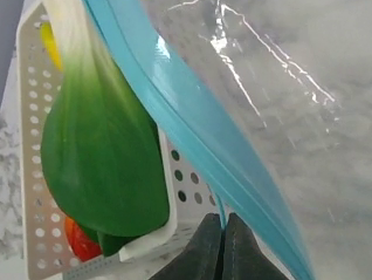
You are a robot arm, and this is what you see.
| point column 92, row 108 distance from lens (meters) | 0.31 |
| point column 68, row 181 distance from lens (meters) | 0.28 |
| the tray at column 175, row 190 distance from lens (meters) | 0.31 |
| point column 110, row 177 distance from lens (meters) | 0.29 |
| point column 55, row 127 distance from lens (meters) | 0.31 |
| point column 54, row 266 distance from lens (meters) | 0.44 |
